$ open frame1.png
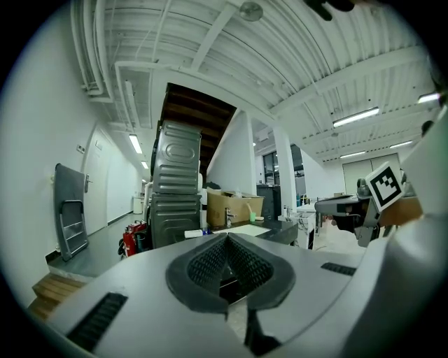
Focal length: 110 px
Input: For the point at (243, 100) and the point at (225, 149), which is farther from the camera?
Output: the point at (225, 149)
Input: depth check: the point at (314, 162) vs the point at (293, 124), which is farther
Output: the point at (314, 162)
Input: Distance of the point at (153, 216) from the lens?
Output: around 0.88 m
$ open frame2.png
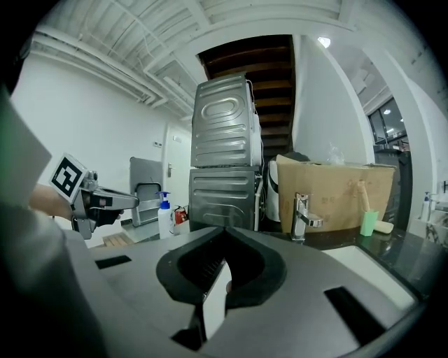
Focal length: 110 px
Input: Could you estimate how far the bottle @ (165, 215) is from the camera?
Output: around 0.29 m
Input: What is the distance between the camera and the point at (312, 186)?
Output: around 0.33 m
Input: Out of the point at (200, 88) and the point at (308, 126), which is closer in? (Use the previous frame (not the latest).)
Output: the point at (200, 88)
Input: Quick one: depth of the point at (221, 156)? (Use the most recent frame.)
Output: around 0.73 m
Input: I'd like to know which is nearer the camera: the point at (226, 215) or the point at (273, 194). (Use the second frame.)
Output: the point at (226, 215)
